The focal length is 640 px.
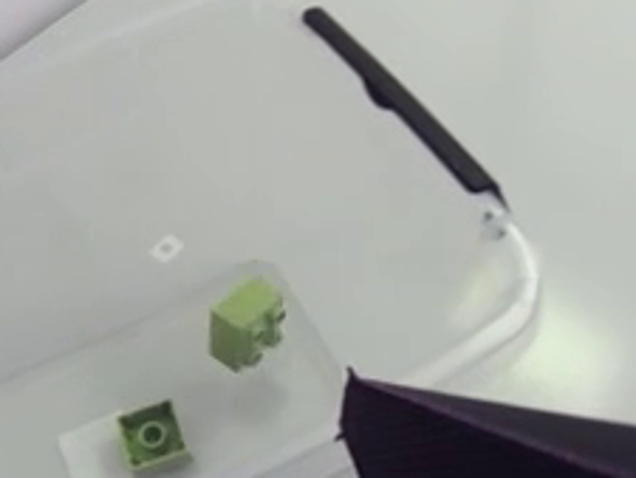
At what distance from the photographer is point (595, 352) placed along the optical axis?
0.362 meters

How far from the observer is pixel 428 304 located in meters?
0.376

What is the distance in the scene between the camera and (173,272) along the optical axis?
353 mm

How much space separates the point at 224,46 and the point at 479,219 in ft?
0.456

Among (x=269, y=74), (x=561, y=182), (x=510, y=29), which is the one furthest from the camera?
(x=510, y=29)

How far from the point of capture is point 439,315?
37.2 centimetres

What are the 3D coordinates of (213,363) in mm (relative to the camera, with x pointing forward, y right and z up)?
(354, -58, -70)

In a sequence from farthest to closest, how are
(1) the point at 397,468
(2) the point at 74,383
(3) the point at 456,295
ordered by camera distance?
(3) the point at 456,295
(2) the point at 74,383
(1) the point at 397,468

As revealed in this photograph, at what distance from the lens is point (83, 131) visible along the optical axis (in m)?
0.262

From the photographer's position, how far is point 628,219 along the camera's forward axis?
16.45 inches

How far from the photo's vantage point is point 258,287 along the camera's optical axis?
0.323 m

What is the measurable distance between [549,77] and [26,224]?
414 mm

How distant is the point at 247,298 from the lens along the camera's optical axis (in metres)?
0.318

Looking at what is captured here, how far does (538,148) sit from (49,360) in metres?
0.363

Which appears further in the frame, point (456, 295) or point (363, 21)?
point (363, 21)

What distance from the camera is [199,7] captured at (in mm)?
252

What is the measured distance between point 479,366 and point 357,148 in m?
0.104

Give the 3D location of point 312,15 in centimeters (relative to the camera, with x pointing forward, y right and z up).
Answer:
(24.0, 0.0, 8.6)

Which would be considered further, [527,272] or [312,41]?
[312,41]

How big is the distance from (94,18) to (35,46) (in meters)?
0.061

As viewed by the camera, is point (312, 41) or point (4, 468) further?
point (4, 468)

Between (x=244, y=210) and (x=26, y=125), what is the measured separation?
12.9 cm

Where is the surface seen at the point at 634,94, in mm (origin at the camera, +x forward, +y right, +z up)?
(486, 273, 115)
